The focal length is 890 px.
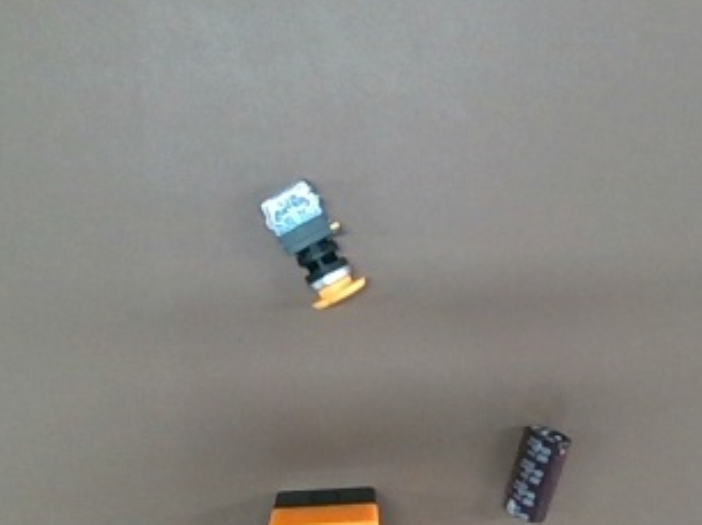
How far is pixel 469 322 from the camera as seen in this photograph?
0.604 m

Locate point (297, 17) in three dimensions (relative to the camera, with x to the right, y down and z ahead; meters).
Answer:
(-0.034, -0.155, 0.581)

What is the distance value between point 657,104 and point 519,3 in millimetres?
112

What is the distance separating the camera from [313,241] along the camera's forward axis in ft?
1.878

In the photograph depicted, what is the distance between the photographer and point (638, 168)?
0.592 meters

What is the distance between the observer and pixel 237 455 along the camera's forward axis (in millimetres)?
616

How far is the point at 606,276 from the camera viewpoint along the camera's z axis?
60.1cm

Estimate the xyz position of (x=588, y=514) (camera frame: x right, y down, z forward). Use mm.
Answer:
(171, 181, 622)

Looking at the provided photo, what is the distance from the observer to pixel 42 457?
0.616 metres

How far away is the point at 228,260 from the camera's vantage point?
1.966ft

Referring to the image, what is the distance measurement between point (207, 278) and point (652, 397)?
0.318 m

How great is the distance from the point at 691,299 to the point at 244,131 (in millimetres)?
322

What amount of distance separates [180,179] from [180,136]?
0.028 metres

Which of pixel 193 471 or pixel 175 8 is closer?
pixel 175 8

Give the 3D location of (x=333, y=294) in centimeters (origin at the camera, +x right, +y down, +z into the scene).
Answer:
(-1.1, 2.2, 57.7)

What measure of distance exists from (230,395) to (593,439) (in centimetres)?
25.6

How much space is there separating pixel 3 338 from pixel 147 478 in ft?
0.452

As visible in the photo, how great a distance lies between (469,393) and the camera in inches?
24.04

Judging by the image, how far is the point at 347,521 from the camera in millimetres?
564
